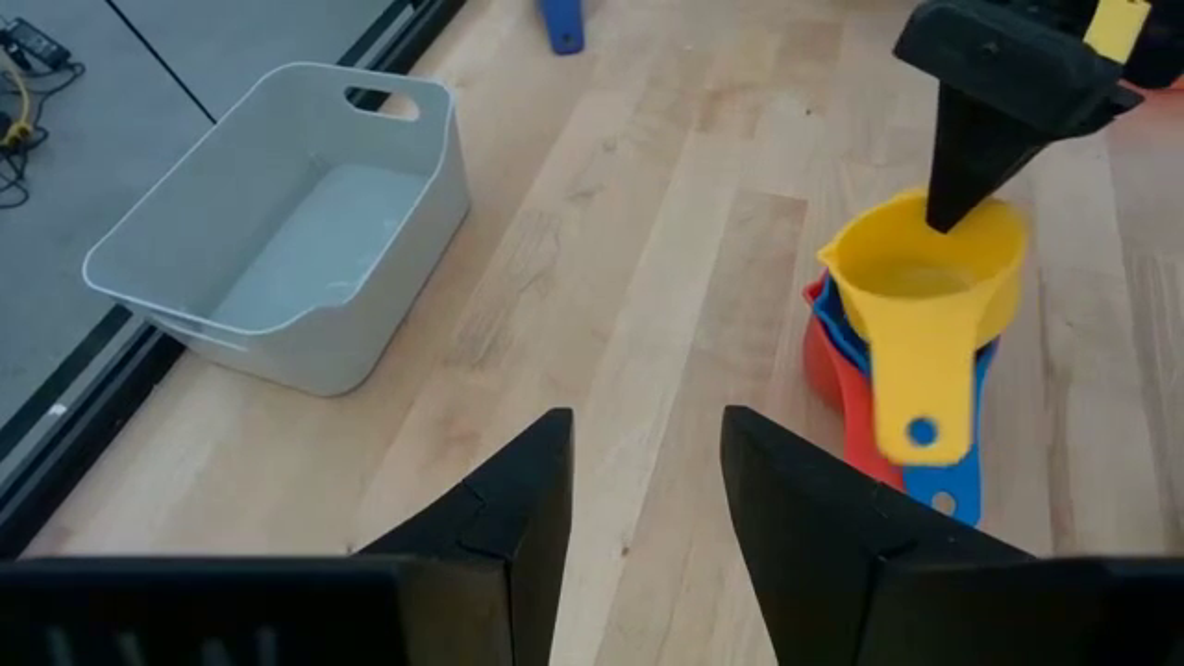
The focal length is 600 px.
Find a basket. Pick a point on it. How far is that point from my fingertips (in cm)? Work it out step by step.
Where the fingertips would meet: pixel (652, 444), depth ≈ 11.0 cm
Basket: pixel (272, 252), depth ≈ 41.1 cm
Ahead = object depth - fingertip depth = 41.1 - 11.0 = 30.1 cm
Right of the fingertips ≈ -23.4 cm
Down from the fingertips ≈ -7.9 cm
Total distance = √(ahead² + right² + down²) = √(30.1² + (-23.4)² + (-7.9)²) = 38.9 cm
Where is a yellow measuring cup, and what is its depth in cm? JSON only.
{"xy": [927, 280], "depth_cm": 28.8}
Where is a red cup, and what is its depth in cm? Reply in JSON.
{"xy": [837, 380], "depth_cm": 29.5}
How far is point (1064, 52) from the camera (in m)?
0.161
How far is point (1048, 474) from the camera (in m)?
0.294
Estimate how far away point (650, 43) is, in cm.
51.8
